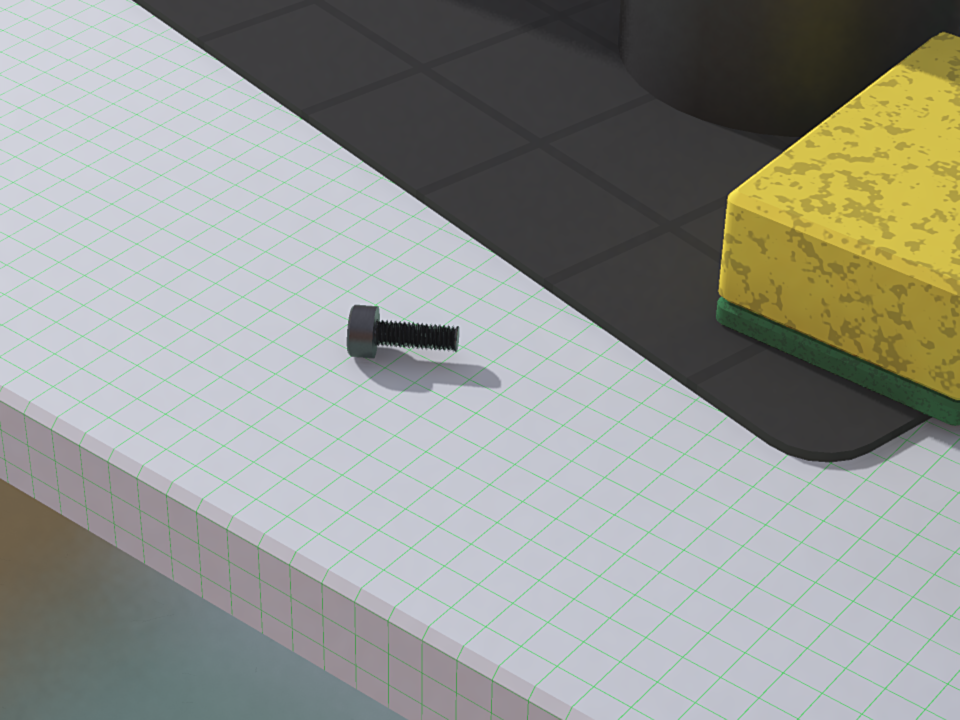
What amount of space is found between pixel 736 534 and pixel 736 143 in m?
0.145

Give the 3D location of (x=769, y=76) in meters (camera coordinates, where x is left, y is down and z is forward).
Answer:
(-0.071, -0.069, 0.561)

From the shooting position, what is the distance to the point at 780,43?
0.556 meters

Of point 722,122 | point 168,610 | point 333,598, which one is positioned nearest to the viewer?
point 333,598

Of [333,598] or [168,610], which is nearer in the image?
[333,598]

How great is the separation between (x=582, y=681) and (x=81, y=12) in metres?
0.283

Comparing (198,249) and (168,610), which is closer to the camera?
(198,249)

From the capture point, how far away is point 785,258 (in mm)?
484

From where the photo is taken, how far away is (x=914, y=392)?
0.479 meters

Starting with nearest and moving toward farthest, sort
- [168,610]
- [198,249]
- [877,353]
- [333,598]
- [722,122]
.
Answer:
[333,598] → [877,353] → [198,249] → [722,122] → [168,610]

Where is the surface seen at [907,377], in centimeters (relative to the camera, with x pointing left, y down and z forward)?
(-8.9, 0.4, 47.9)

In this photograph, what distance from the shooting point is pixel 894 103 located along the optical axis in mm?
517

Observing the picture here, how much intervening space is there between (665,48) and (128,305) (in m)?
0.155

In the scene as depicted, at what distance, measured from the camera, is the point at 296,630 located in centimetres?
45.6

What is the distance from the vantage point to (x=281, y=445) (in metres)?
0.473

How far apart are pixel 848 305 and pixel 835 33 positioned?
10.1cm

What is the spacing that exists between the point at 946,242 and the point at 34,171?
22.2 centimetres

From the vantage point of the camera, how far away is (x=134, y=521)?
47.5 centimetres

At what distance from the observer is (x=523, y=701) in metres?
0.419

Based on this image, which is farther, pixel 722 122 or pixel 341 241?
pixel 722 122

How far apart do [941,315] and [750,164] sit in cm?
10.6

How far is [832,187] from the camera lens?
0.488 meters

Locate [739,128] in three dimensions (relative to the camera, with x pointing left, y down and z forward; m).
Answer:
(-0.065, -0.058, 0.572)
